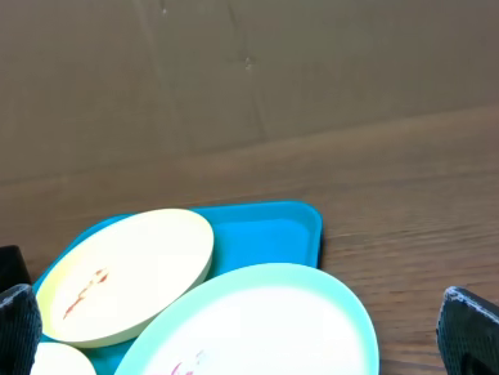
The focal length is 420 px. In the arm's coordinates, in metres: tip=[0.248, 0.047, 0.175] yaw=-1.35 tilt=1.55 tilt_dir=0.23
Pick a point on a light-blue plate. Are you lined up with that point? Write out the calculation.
Light-blue plate: at (260, 331)
Going straight down, the gripper lands: below the picture
Offset right in the picture ≈ -0.034 m
Offset up in the picture ≈ 0.151 m
Picture right, in the arm's axes = (cos(yaw), sin(yaw)) = (cos(-1.35), sin(-1.35)) = (0.219, -0.976)
Picture up, in the arm's axes = (-sin(yaw), cos(yaw)) = (0.976, 0.219)
Move = offset right * picture right + offset up * picture up = -0.034 * (0.219, -0.976) + 0.151 * (0.976, 0.219) = (0.140, 0.066) m
Goal = tip + move = (0.248, 0.047) + (0.140, 0.066) = (0.388, 0.113) m
Length of the move = sqrt(0.140^2 + 0.066^2) = 0.155 m
Lined up (within 0.02 m)? 0.155 >= 0.02, so no
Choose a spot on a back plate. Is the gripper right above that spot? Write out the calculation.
Back plate: at (131, 273)
Going straight down, the gripper lands: below the picture
Offset right in the picture ≈ -0.166 m
Offset up in the picture ≈ 0.260 m
Picture right, in the arm's axes = (cos(yaw), sin(yaw)) = (cos(-1.35), sin(-1.35)) = (0.219, -0.976)
Picture up, in the arm's axes = (-sin(yaw), cos(yaw)) = (0.976, 0.219)
Move = offset right * picture right + offset up * picture up = -0.166 * (0.219, -0.976) + 0.260 * (0.976, 0.219) = (0.217, 0.219) m
Goal = tip + move = (0.248, 0.047) + (0.217, 0.219) = (0.465, 0.266) m
Length of the move = sqrt(0.217^2 + 0.219^2) = 0.308 m
Lined up (within 0.02 m)? 0.308 >= 0.02, so no
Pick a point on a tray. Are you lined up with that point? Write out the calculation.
Tray: at (278, 228)
Going straight down, the gripper lands: below the picture
Offset right in the picture ≈ -0.011 m
Offset up in the picture ≈ 0.281 m
Picture right, in the arm's axes = (cos(yaw), sin(yaw)) = (cos(-1.35), sin(-1.35)) = (0.219, -0.976)
Picture up, in the arm's axes = (-sin(yaw), cos(yaw)) = (0.976, 0.219)
Move = offset right * picture right + offset up * picture up = -0.011 * (0.219, -0.976) + 0.281 * (0.976, 0.219) = (0.272, 0.072) m
Goal = tip + move = (0.248, 0.047) + (0.272, 0.072) = (0.520, 0.119) m
Length of the move = sqrt(0.272^2 + 0.072^2) = 0.281 m
Lined up (within 0.02 m)? 0.281 >= 0.02, so no
